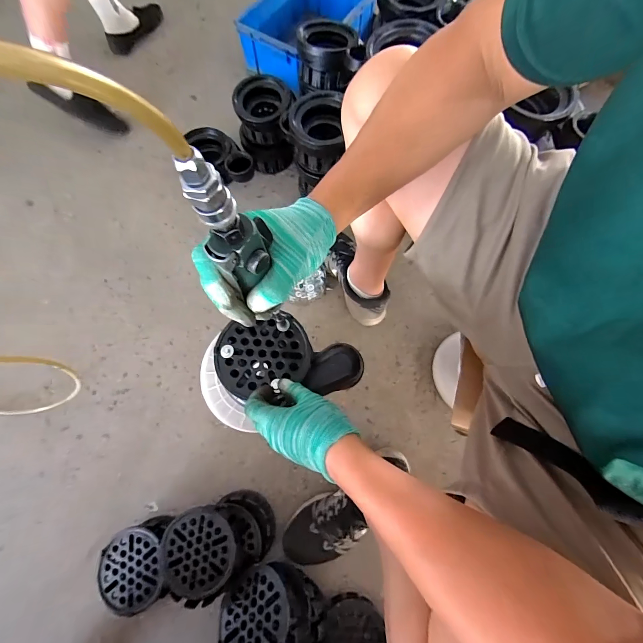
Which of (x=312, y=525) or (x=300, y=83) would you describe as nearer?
(x=312, y=525)

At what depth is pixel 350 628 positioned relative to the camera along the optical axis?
58.0 centimetres

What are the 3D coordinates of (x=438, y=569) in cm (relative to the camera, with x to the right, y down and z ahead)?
(8.3, 17.6, 23.2)

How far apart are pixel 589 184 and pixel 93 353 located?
3.075ft

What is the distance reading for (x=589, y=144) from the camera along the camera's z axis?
0.249 m

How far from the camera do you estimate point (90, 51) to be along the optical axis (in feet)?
3.211

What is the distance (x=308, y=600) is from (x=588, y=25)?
793 mm

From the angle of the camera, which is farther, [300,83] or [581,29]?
[300,83]

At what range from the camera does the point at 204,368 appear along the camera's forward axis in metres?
0.537

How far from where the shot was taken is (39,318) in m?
0.774

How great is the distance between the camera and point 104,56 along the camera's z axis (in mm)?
1004

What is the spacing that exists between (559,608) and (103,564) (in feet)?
2.409

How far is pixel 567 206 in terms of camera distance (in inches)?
10.61

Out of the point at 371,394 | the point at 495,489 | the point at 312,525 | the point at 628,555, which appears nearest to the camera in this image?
the point at 628,555

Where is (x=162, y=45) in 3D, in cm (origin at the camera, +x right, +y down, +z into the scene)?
(-55.2, -96.0, 104.7)

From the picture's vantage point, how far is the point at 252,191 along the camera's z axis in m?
0.884

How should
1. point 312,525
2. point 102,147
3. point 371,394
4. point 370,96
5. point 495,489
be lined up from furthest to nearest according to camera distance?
point 102,147 → point 371,394 → point 312,525 → point 370,96 → point 495,489

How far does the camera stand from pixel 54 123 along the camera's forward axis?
2.766 ft

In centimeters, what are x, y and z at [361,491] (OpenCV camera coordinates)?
(3.6, 15.5, 29.6)

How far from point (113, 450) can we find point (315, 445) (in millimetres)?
586

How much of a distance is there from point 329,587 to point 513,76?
32.78 inches

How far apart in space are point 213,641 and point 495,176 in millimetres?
928
